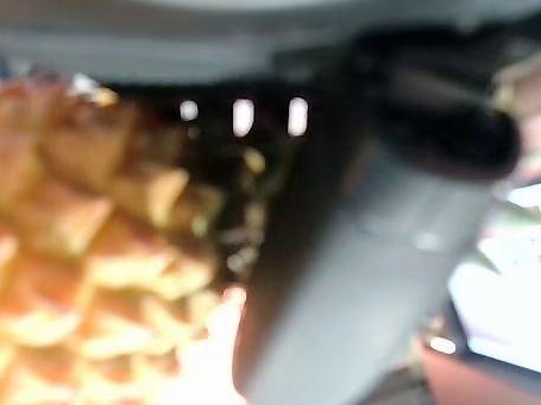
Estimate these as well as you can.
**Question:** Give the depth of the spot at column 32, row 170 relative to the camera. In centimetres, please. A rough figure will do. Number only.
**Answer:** 8

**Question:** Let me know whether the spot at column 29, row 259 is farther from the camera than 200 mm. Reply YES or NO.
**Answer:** NO.

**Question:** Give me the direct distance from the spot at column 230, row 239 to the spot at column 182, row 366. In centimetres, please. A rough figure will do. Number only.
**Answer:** 4

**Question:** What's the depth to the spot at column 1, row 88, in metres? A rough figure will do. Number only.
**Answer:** 0.09

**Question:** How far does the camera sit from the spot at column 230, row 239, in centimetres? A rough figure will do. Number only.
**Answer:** 9

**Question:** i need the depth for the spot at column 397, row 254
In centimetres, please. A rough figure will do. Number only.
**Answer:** 6

